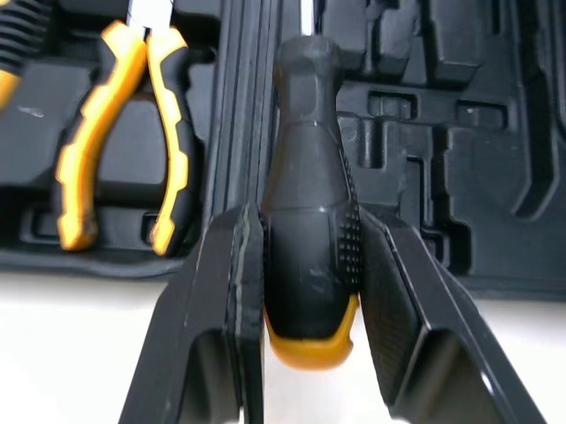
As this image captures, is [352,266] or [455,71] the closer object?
[352,266]

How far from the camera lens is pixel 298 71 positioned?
4.04 inches

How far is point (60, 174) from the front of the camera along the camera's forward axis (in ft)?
0.43

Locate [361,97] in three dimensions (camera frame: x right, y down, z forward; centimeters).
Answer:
(3.5, -5.2, 15.6)

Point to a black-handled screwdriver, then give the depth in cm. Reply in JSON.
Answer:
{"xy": [309, 238], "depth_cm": 8.0}

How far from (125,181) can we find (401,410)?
0.388ft

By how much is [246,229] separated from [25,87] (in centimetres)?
13.0

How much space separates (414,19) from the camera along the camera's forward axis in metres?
0.16

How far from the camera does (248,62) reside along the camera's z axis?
141mm

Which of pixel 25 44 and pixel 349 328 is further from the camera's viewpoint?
pixel 25 44

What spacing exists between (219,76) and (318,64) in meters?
0.05

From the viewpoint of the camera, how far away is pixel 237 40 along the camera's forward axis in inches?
5.61

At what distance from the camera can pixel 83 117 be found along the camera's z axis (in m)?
0.13

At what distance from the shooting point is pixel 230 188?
0.13 meters

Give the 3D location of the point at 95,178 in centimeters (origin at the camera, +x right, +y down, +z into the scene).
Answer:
(-7.4, -1.3, 13.5)

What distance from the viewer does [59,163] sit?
131 mm

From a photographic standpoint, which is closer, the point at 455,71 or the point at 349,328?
the point at 349,328

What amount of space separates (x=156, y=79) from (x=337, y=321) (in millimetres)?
118
